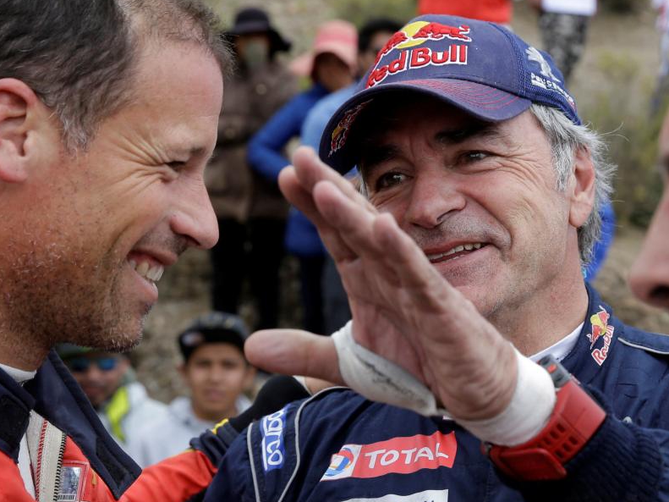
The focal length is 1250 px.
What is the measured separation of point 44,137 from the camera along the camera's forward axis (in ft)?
8.13

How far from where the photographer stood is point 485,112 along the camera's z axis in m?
2.82

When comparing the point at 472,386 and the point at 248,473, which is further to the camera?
the point at 248,473

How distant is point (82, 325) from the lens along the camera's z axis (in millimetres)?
2528

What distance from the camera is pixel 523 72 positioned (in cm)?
297

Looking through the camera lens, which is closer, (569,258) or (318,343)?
(318,343)

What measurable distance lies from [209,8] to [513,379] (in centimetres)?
135

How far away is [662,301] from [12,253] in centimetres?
136

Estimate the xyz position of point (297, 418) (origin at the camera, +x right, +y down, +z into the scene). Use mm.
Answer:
(-82, 373, 2805)

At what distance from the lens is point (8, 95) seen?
2.46m

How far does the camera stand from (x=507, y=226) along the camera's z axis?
9.34 ft

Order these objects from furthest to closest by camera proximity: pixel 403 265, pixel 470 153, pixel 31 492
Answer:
pixel 470 153
pixel 31 492
pixel 403 265

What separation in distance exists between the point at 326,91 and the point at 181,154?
17.4 feet

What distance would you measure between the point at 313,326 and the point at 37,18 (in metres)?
5.54

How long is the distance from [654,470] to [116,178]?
1223mm

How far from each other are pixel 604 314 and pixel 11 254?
1320mm

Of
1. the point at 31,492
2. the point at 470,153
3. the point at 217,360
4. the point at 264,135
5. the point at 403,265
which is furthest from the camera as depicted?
the point at 264,135

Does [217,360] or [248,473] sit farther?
[217,360]

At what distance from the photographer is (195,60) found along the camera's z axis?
8.73ft

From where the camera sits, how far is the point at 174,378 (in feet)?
30.9

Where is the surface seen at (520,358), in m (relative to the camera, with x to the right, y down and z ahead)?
(0.28, 0.16, 1.85)

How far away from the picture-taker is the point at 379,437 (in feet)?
8.67

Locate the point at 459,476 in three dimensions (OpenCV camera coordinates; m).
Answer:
(0.25, 0.45, 2.51)
